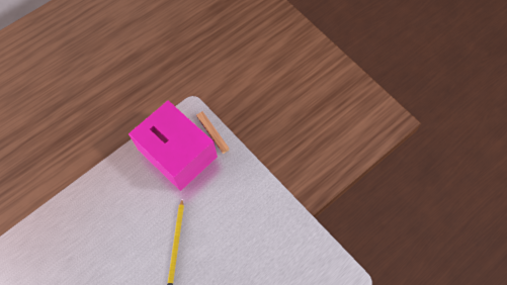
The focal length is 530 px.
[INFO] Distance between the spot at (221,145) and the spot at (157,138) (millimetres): 89
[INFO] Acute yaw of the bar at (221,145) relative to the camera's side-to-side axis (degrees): 56
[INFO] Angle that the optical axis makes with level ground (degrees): 66
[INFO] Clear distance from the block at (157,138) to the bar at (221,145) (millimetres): 8
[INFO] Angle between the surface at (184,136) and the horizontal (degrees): 0
